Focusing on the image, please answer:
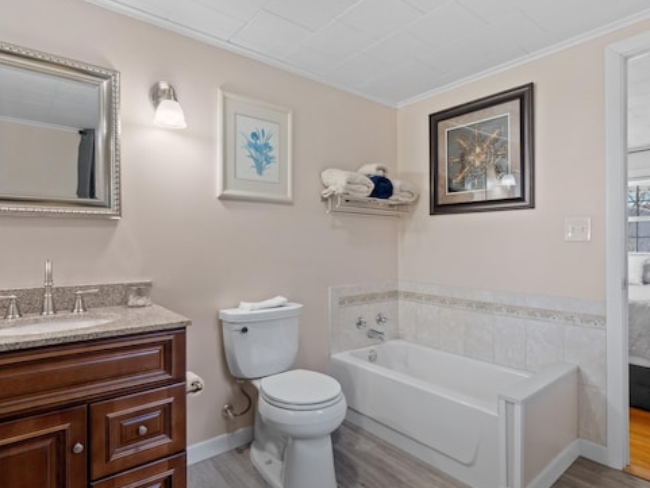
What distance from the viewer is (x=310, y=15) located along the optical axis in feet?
6.33

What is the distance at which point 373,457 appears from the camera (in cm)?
214

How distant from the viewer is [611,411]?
6.43 ft

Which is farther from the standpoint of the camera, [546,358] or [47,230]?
[546,358]

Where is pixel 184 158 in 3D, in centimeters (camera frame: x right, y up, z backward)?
(-73, 45, -210)

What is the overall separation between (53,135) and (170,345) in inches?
42.1

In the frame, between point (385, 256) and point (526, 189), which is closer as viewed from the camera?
point (526, 189)

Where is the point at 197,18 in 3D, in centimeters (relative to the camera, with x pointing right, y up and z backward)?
(-62, 112, -197)

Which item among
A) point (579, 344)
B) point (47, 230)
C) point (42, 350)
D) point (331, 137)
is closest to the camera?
point (42, 350)

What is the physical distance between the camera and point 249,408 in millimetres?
2323

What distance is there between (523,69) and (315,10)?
1327mm

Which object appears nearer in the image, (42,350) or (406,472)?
(42,350)

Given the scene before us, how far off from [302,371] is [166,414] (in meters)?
0.80

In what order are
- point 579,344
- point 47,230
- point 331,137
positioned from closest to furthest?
point 47,230 → point 579,344 → point 331,137

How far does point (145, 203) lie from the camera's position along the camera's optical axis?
1.99 m

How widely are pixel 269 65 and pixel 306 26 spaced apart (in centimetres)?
46

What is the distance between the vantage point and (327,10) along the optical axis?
1878 mm

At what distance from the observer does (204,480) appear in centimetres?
197

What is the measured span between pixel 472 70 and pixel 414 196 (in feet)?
3.05

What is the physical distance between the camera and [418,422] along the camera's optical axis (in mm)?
2091

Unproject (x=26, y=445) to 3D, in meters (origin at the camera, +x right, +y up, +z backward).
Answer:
(-0.89, -0.60, -1.24)

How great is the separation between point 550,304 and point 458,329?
65 centimetres

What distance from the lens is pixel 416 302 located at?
2.97 meters
